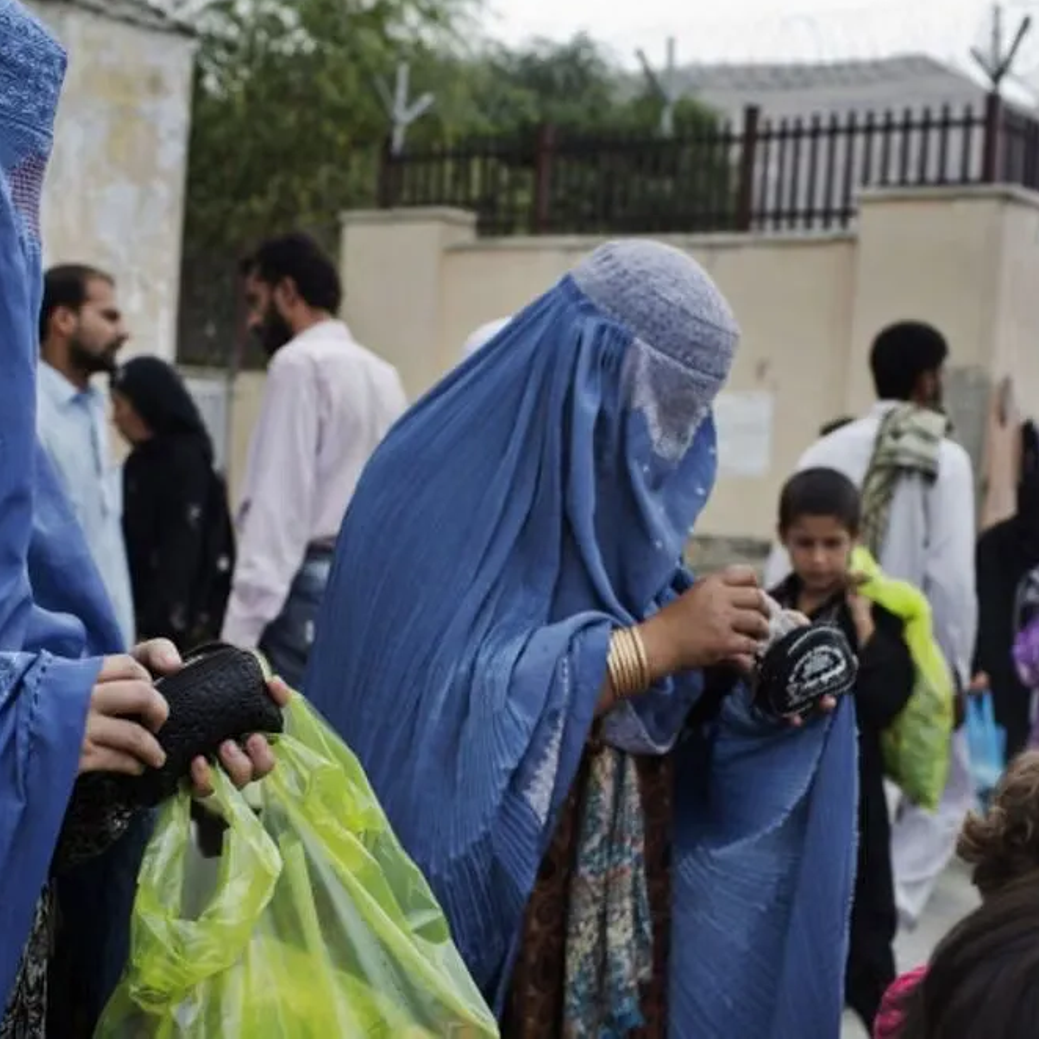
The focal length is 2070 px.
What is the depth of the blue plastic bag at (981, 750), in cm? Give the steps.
Endpoints: (970, 694), (983, 797)
Physical size ≈ 39.1 cm
Apparent size = sqrt((983 - 970)^2 + (797 - 694)^2) = 104 px
Distance from the camera = focal length * physical size / apparent size = 2070 * 39.1 / 104 = 778.2 cm
